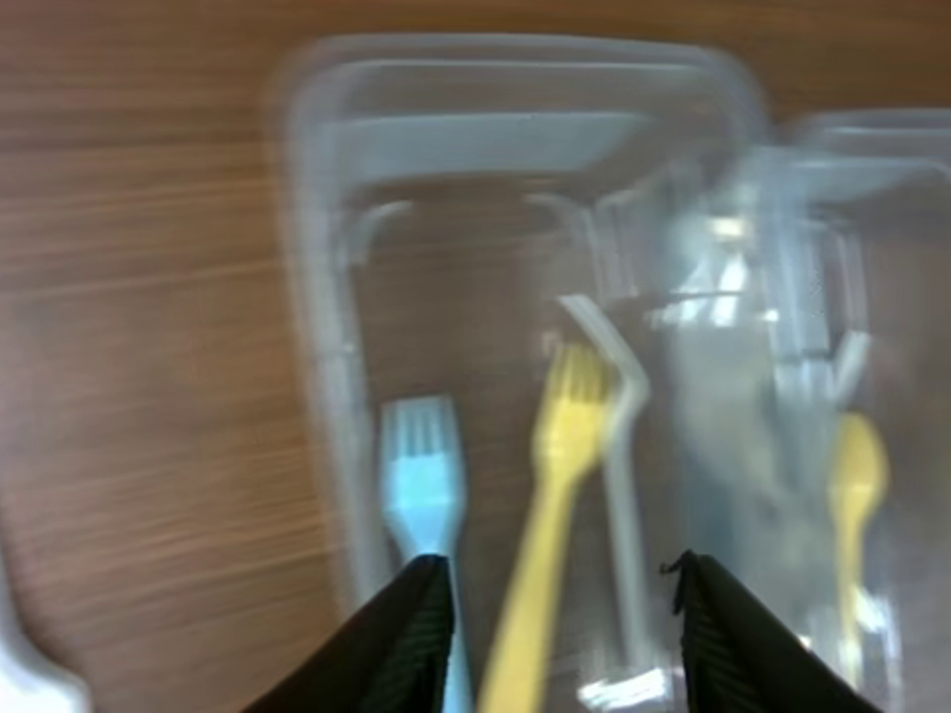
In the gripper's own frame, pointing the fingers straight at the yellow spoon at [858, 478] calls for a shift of 13.7 cm right and 11.4 cm down.
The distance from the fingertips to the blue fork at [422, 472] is 16.0 cm.
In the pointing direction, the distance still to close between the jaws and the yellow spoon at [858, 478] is 17.9 cm.
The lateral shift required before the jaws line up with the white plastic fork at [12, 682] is 17.5 cm left.
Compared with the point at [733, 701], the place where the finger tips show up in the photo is higher.
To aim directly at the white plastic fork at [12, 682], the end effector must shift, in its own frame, down.
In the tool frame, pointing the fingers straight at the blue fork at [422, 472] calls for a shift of 5.6 cm left and 7.5 cm down.
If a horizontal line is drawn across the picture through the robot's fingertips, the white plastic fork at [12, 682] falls below it.
